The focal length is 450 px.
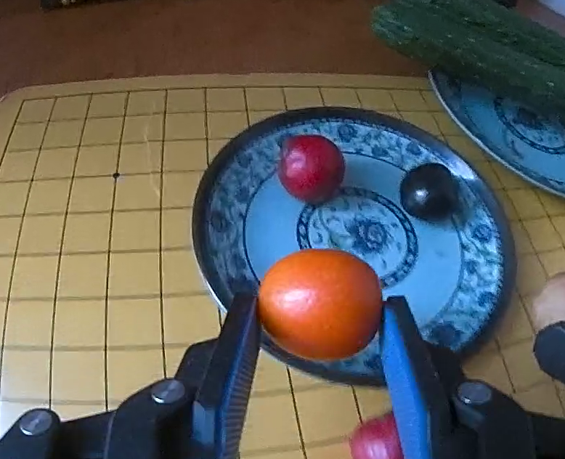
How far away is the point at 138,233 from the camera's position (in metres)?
0.194

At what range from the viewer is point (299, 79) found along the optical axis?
0.889 ft

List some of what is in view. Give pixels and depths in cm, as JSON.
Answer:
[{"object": "dark plum", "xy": [429, 191], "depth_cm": 19.4}, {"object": "red fruit", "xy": [311, 168], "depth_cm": 18.9}, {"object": "orange", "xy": [320, 303], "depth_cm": 10.9}, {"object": "yellow grid board", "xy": [66, 249], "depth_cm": 18.5}, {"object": "red apple", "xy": [378, 452], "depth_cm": 12.7}, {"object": "blue-patterned plate", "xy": [226, 234], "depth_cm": 19.0}]

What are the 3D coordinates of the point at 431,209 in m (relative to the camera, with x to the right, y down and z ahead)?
(0.069, -0.009, 0.196)

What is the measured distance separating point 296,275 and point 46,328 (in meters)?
0.116

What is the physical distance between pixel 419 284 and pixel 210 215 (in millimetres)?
96

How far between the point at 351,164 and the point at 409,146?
35 mm

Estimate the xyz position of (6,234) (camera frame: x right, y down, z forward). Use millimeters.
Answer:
(-132, 5, 184)

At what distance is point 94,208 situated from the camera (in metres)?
0.199

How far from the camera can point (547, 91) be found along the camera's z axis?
0.233 meters

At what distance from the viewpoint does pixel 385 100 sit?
26.9 centimetres

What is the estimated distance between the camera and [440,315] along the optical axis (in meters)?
0.180

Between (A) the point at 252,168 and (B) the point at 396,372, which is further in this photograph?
(A) the point at 252,168

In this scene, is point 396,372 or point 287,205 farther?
point 287,205

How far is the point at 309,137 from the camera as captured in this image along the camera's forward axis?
194 mm

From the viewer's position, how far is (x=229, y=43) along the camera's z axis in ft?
0.965

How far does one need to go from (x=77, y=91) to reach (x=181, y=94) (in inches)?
2.68

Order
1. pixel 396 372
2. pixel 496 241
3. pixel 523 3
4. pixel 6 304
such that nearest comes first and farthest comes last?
1. pixel 396 372
2. pixel 6 304
3. pixel 496 241
4. pixel 523 3
